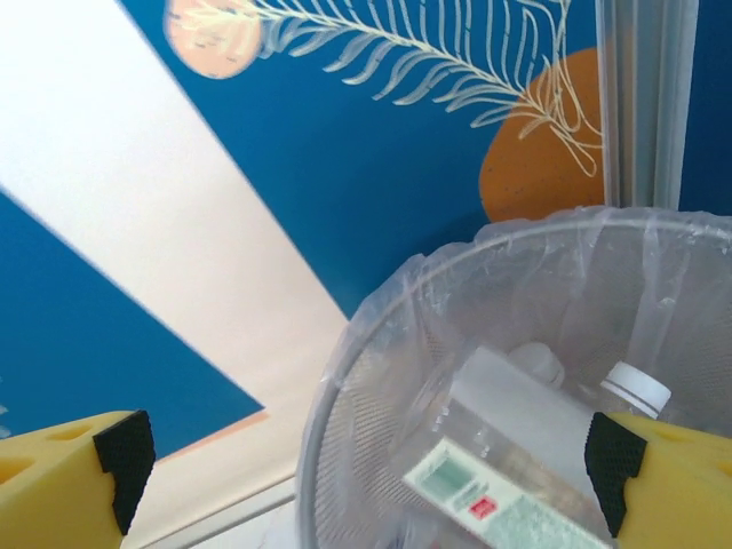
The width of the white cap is 0.018 meters.
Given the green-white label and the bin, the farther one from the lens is the bin.
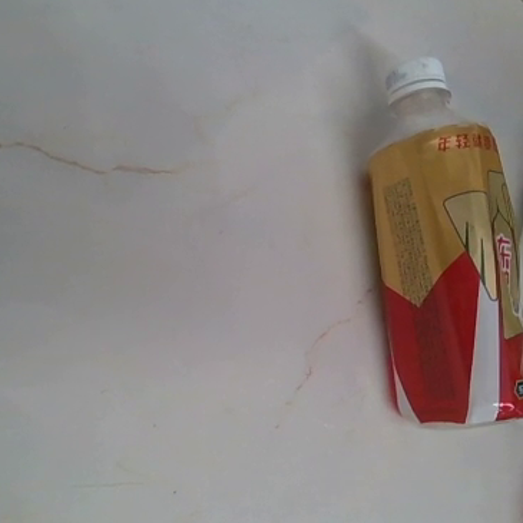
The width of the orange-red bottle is 0.066 meters.
